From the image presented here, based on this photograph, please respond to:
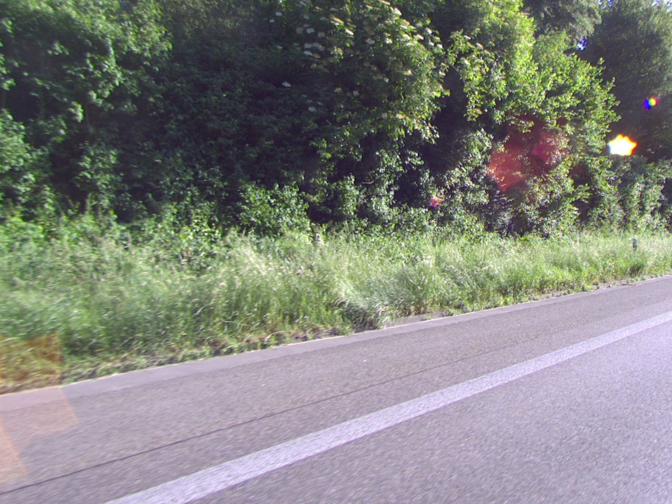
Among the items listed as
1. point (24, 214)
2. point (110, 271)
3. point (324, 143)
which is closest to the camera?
point (110, 271)

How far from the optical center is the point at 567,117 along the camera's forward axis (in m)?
22.0

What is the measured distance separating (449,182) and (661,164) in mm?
26475

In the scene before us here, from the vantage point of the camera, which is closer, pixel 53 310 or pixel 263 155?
pixel 53 310

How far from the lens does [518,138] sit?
19.9 metres

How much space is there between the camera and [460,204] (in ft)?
56.3

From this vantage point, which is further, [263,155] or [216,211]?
[263,155]

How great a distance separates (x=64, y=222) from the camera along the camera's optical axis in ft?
29.1

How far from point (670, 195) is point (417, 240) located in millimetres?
28755

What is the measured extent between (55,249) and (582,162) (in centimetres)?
2198

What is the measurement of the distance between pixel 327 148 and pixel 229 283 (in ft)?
19.7

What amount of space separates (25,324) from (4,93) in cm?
539

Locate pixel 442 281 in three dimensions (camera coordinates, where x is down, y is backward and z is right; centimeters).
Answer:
(55, -965, 207)

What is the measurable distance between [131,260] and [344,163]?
308 inches

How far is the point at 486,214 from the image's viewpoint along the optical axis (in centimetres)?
1776

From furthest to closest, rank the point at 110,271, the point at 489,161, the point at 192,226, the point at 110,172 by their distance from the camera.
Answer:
the point at 489,161
the point at 192,226
the point at 110,172
the point at 110,271

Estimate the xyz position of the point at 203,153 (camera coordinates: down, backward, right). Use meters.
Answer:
(-2.08, -10.95, -2.90)

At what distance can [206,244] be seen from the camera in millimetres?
9921

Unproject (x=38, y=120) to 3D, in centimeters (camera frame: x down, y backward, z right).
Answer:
(-223, -885, -522)

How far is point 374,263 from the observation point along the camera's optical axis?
9.95 metres

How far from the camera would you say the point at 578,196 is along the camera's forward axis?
79.2 feet

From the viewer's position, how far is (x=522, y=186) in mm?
18939
